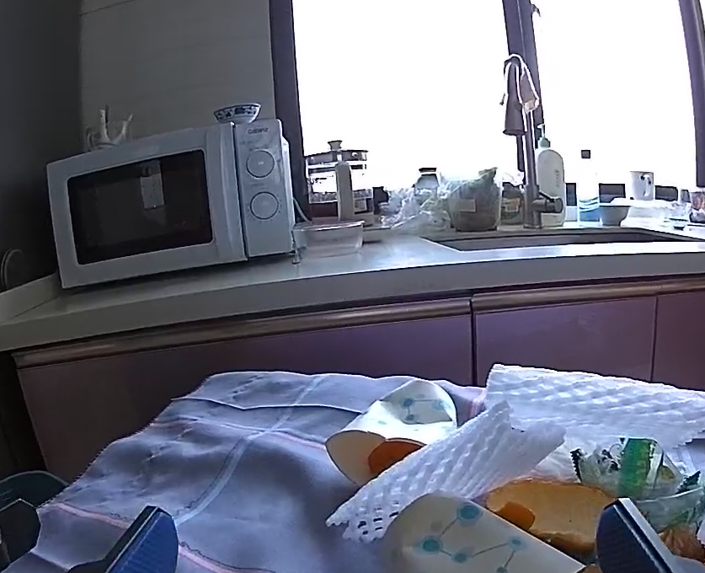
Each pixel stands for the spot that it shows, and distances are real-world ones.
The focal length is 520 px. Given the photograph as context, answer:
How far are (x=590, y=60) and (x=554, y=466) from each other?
152.1 cm

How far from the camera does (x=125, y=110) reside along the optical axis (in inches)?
45.52

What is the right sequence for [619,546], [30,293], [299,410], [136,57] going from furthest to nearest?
[136,57] > [30,293] > [299,410] > [619,546]

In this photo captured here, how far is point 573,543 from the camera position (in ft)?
0.747

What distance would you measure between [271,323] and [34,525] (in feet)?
1.874

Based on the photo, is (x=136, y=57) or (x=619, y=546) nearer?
(x=619, y=546)

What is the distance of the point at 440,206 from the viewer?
122.2cm

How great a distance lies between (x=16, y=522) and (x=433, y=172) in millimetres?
1220

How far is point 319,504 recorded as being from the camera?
1.000ft

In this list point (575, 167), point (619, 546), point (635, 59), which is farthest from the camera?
point (635, 59)

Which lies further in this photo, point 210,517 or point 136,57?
point 136,57

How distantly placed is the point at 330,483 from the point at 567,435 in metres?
0.165

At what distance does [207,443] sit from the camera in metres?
0.384

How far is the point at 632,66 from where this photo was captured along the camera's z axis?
1.407 metres

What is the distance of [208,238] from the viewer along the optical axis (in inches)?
34.17

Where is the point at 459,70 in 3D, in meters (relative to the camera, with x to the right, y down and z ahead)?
(0.288, -0.618, 1.351)

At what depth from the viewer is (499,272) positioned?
72.8 cm

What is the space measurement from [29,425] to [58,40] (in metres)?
0.860

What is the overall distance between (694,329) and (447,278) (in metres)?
0.483

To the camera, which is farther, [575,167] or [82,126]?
[575,167]

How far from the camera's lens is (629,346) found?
768 millimetres

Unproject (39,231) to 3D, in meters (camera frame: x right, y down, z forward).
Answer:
(-0.619, -0.131, 0.890)

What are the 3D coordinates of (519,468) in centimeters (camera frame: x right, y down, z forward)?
(8.0, 8.6, 22.7)
